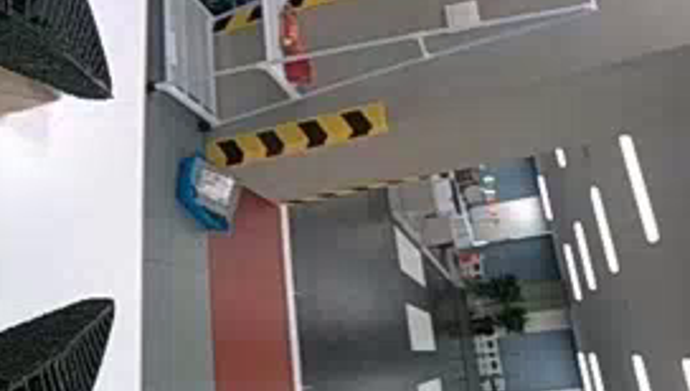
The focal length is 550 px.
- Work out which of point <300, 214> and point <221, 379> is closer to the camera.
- Point <221, 379>, by the look of it.
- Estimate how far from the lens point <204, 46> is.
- It's about 7.9 ft away.
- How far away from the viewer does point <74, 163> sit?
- Its depth is about 1.5 ft.
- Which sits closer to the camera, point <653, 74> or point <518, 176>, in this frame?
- Point <653, 74> is closest.
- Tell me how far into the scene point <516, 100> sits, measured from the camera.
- Approximately 7.0 ft.
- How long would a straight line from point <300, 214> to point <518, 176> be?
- It comes to 38.5 ft.
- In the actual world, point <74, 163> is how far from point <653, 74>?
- About 7.1 ft apart.
